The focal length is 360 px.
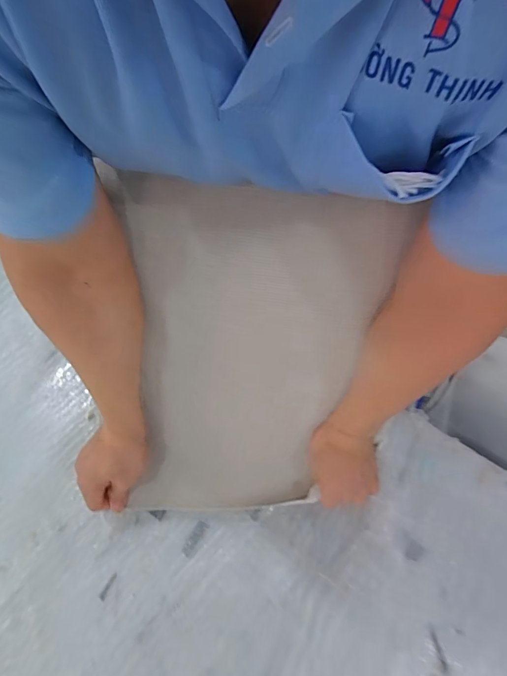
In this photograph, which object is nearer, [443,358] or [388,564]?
[443,358]

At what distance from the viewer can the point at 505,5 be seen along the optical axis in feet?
0.461

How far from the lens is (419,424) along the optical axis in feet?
1.936

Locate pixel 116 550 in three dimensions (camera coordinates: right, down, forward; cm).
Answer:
(-18.7, 29.1, 48.6)

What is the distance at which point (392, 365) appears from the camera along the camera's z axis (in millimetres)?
382

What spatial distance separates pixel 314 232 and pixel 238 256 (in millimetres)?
81

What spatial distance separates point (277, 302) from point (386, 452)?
1.089ft

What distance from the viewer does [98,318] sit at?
0.342 meters

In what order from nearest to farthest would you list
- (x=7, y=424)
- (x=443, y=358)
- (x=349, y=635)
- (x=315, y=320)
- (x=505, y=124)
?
1. (x=505, y=124)
2. (x=443, y=358)
3. (x=315, y=320)
4. (x=349, y=635)
5. (x=7, y=424)

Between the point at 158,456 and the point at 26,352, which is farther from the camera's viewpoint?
the point at 26,352

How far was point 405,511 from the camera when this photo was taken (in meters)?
0.516

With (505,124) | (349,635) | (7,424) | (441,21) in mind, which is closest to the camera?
(441,21)

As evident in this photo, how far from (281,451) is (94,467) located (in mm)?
254

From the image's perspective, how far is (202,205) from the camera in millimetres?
343

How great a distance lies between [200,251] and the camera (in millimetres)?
367

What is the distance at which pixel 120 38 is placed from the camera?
0.561 ft

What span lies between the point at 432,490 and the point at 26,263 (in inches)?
23.19

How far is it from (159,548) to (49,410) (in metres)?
0.276

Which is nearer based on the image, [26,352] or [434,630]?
[434,630]

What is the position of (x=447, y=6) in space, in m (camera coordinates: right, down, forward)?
(0.079, -0.136, 0.145)

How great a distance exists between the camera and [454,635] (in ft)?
1.496

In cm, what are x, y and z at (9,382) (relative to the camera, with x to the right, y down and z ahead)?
(-40.7, 7.4, 59.4)

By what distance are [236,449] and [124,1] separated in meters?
0.491
